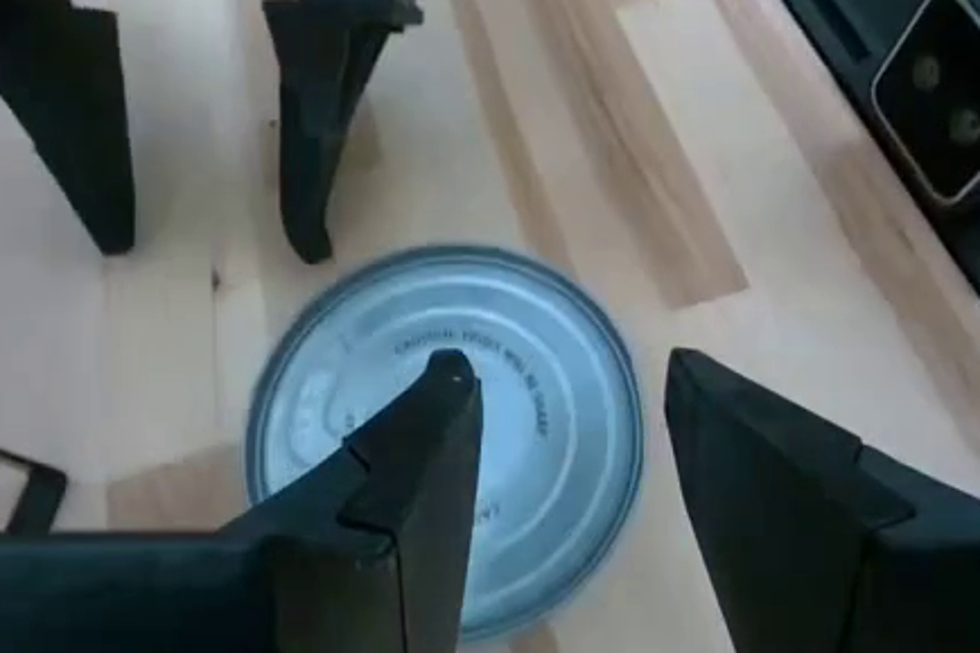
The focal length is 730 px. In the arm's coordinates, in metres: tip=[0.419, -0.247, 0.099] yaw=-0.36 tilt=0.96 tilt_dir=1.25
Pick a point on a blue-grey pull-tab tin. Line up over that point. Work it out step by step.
Blue-grey pull-tab tin: at (470, 299)
Where the gripper would land: (572, 488)
Gap right in the picture ≈ -0.021 m
Gap up in the picture ≈ 0.039 m
Picture right, in the arm's axes = (cos(yaw), sin(yaw)) = (cos(-0.36), sin(-0.36)) = (0.936, -0.352)
Picture up, in the arm's axes = (-sin(yaw), cos(yaw)) = (0.352, 0.936)
Move = gap right * picture right + gap up * picture up = -0.021 * (0.936, -0.352) + 0.039 * (0.352, 0.936) = (-0.006, 0.044) m
New position = tip + move = (0.419, -0.247) + (-0.006, 0.044) = (0.413, -0.203) m
Distance to move = sqrt((-0.006)^2 + 0.044^2) = 0.044 m
Already lined up (within 0.02 m)? 0.044 >= 0.02, so no
